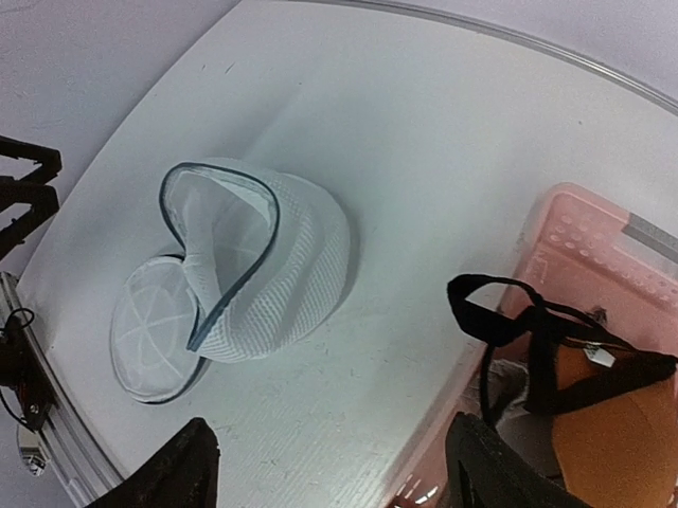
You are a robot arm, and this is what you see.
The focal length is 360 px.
Operator: What's the extra depth of the point at x=103, y=160 beyond the point at x=222, y=306? Roughly is fine. Reply in plain English.
Robot: About 29 cm.
Operator: What distance separates the point at x=104, y=476 from the camera? Roughly is fine. Reply in plain English.
Robot: Maybe 30 cm.
Operator: depth of the point at x=60, y=147 relative to the point at x=466, y=459, how much more
Roughly is fine. Reply in plain English.
Robot: Approximately 40 cm.
Operator: What distance separates the point at x=266, y=296 from the point at x=103, y=160? Roughly is fine. Reply in plain English.
Robot: Roughly 47 cm in a straight line.
Operator: What's the depth to the point at x=551, y=237? Roughly is fine. Reply in plain English.
Robot: I'd say 27 cm.
